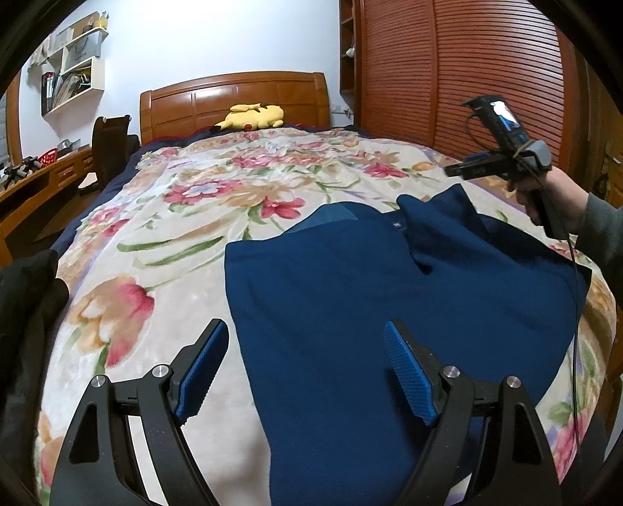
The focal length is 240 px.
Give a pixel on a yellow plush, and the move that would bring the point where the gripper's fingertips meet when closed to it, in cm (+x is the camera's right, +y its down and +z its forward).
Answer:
[251,116], offset (-33.4, -94.7, 114.8)

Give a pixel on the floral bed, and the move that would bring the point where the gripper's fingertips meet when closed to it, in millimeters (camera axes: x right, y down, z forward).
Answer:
[164,241], offset (-224, -67, 204)

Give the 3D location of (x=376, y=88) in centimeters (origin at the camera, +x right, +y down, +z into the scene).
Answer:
(43.5, -106.8, 114.7)

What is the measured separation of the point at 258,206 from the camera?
17.33 inches

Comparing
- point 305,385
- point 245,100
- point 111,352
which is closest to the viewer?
point 305,385

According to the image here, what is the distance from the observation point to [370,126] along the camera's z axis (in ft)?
4.351

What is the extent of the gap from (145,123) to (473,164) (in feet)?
6.056

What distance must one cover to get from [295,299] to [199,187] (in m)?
0.486

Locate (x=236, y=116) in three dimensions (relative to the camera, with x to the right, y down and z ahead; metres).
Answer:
(-0.429, -0.907, 1.263)

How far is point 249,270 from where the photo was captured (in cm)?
24.5

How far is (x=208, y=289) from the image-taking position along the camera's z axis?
0.820ft

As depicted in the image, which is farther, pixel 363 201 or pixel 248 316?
pixel 363 201

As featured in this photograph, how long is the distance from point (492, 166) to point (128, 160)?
1.594m

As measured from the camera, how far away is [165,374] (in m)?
0.067

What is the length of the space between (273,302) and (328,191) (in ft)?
1.161

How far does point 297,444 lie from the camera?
10.8cm

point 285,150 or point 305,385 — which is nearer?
point 305,385

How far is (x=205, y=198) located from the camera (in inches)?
18.91

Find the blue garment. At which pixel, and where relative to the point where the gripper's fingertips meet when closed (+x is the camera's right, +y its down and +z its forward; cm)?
(370, 304), offset (5.7, 0.2, 7.2)

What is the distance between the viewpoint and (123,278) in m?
0.260
